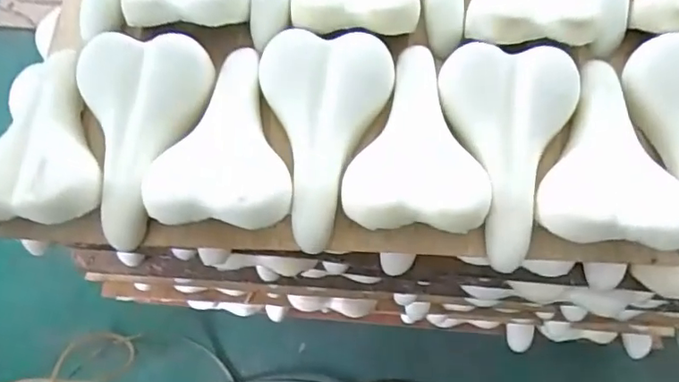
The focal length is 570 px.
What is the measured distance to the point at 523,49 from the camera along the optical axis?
0.70 meters

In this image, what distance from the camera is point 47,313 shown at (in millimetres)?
1387

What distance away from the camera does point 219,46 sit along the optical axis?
796 millimetres

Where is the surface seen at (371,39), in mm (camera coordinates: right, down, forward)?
(39, -183, 689)

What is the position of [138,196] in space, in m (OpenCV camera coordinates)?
(-0.228, 0.006, 0.642)

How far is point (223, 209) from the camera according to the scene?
1.968 ft

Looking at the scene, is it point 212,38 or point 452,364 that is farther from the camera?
point 452,364

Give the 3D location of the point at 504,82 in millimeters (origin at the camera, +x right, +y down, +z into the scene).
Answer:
(195, -128, 673)

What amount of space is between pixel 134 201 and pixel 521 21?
520 millimetres

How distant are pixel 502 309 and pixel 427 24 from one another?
50.1cm

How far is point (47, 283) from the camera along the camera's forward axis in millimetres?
1419

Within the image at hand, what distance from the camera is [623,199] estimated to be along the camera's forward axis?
24.86 inches

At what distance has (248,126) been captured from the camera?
26.44 inches

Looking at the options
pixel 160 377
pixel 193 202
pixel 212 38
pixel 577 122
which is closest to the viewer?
pixel 193 202

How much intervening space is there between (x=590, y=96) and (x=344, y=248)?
1.137 feet

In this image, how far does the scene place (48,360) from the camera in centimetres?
135.2

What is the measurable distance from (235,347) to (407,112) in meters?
0.88

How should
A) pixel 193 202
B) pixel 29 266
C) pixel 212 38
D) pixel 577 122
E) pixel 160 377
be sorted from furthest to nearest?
pixel 29 266 > pixel 160 377 > pixel 212 38 > pixel 577 122 > pixel 193 202

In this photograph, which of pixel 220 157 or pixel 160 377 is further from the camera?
pixel 160 377

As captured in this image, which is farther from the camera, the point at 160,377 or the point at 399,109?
the point at 160,377

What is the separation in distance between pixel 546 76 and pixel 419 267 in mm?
283

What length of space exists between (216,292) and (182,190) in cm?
46.7

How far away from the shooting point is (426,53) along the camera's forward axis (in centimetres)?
72.2
